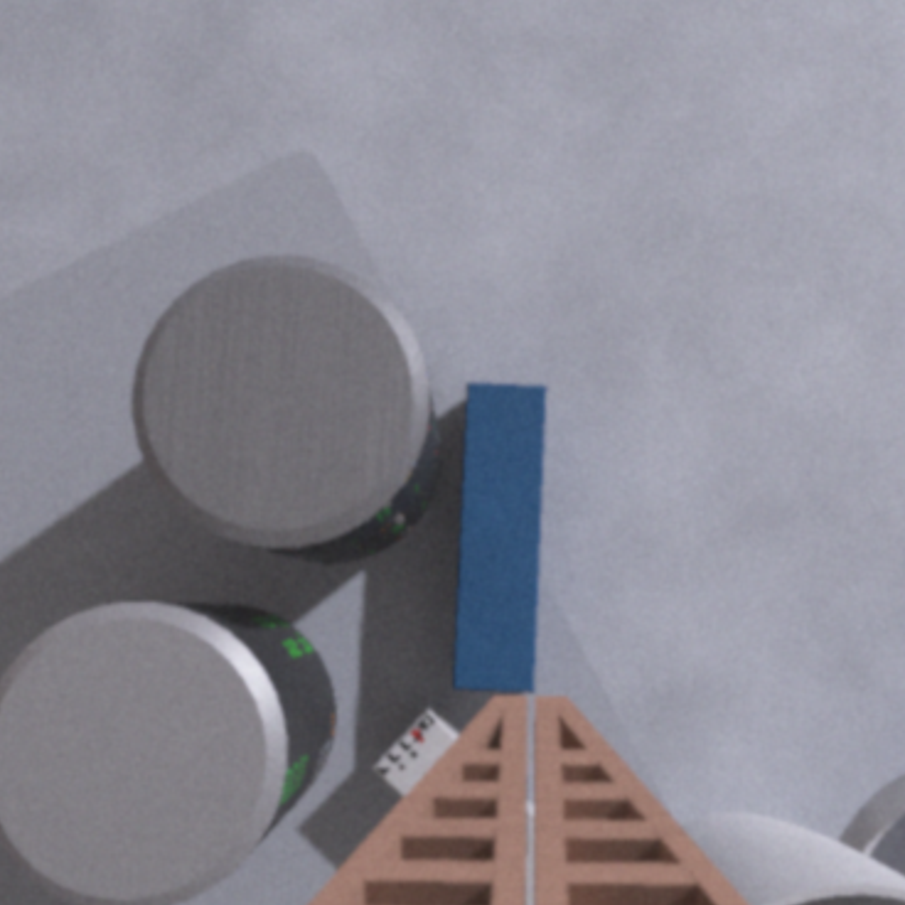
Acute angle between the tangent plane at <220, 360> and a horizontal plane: 0°
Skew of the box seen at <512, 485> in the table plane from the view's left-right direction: 87°
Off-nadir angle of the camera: 8°
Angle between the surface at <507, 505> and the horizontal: 0°
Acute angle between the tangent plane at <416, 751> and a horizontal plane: 1°
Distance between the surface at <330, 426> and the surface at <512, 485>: 97 millimetres
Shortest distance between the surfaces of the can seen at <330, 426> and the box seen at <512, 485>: 7 millimetres
